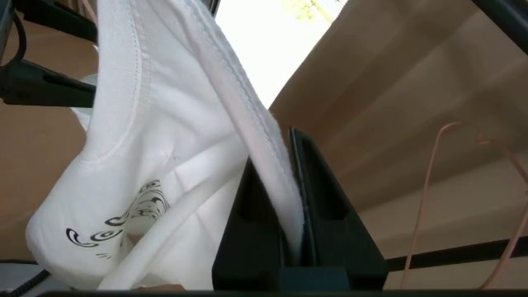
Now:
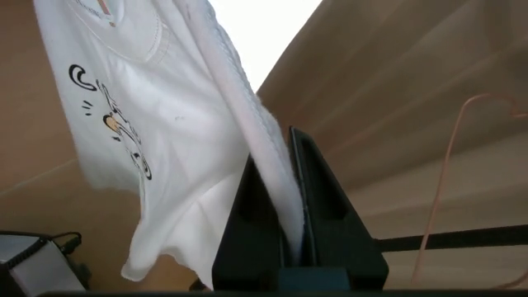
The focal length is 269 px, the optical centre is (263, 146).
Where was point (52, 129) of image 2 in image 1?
[63, 162]
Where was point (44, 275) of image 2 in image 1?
out of view
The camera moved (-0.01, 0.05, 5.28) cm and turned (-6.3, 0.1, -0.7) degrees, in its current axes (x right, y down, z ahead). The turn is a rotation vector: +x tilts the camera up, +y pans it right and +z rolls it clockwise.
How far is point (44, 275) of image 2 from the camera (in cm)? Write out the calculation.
Match in image 1: out of view, so can't triangulate
Estimated depth ≈ 67.0 cm
